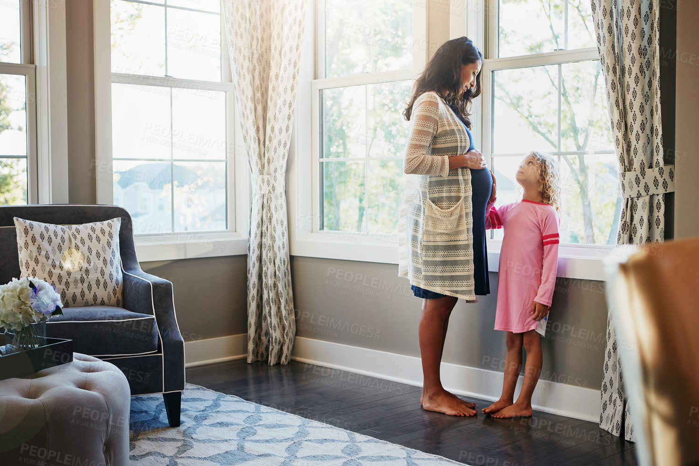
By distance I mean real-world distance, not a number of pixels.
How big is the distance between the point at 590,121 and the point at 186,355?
9.22ft

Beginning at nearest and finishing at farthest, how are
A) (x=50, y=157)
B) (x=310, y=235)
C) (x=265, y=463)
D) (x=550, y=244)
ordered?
(x=265, y=463)
(x=550, y=244)
(x=50, y=157)
(x=310, y=235)

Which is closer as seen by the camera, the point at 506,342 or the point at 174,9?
the point at 506,342

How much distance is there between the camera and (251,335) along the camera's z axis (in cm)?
459

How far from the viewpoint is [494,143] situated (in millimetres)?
3714

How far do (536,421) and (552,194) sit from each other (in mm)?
1071

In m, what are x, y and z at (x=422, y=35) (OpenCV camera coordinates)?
(0.41, -1.10, 3.89)

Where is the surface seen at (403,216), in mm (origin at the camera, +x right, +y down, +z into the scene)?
(275, -85, 3511)

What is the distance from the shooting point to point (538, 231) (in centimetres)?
328

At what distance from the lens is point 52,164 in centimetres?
392

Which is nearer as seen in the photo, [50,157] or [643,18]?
[643,18]

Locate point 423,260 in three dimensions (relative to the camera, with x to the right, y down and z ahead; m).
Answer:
(0.35, 0.13, 3.32)

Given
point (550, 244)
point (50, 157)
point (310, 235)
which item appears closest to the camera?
point (550, 244)

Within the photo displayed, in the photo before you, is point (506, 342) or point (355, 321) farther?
point (355, 321)

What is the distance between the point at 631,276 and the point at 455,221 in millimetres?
2434

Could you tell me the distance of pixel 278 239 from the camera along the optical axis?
14.9ft

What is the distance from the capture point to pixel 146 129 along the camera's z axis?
4361mm

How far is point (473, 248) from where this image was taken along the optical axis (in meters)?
3.33

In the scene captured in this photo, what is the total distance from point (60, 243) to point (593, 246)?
2607 mm

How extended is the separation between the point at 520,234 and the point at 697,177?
806 millimetres

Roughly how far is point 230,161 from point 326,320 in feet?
4.20

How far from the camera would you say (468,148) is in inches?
132

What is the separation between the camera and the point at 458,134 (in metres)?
3.31
